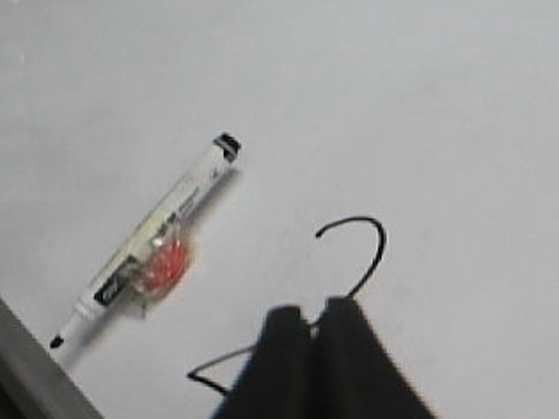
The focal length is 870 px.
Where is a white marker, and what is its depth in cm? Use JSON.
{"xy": [123, 268], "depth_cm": 42.8}
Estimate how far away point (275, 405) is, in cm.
8.5
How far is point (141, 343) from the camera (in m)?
0.43
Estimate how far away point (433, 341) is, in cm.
35.2
